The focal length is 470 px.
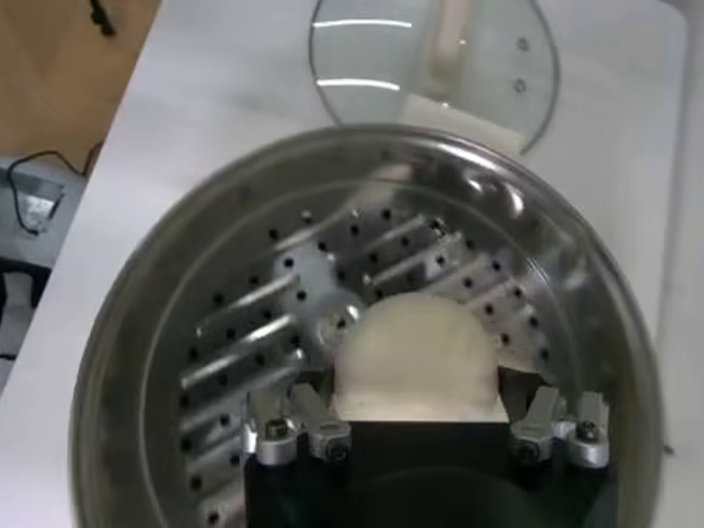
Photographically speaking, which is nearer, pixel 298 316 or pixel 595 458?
pixel 595 458

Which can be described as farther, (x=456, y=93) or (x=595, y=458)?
(x=456, y=93)

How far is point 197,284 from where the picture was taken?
305mm

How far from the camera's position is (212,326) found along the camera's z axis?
0.994ft

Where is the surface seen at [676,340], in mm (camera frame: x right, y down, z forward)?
(339, 80, 460)

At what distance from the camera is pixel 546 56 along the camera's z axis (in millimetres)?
534

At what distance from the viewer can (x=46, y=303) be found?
0.444 metres

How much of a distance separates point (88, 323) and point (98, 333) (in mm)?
241

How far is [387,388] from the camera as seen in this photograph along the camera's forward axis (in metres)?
0.214

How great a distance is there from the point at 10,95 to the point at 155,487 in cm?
132.0

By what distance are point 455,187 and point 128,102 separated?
1.184ft

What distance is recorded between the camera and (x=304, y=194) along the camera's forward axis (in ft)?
1.056

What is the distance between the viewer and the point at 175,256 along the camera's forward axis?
269 millimetres

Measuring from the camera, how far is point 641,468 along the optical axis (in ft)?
0.753

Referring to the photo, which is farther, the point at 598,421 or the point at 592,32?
the point at 592,32

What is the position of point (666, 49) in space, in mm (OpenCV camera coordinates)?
(395, -270, 554)

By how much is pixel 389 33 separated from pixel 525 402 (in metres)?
0.462

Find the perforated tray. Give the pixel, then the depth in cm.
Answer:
(238,359), 29.8 cm

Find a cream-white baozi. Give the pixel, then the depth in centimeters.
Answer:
(415, 359), 21.4 centimeters
